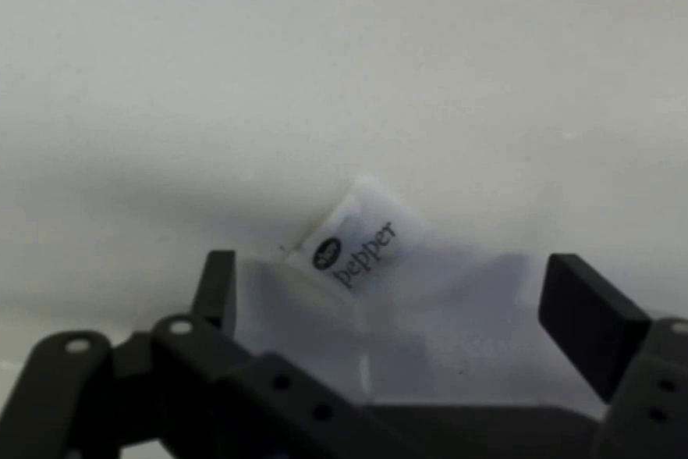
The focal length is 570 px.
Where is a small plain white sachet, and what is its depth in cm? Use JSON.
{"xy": [349, 256], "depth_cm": 18.0}
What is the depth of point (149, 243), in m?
0.183
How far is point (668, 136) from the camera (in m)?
0.155
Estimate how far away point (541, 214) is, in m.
0.168
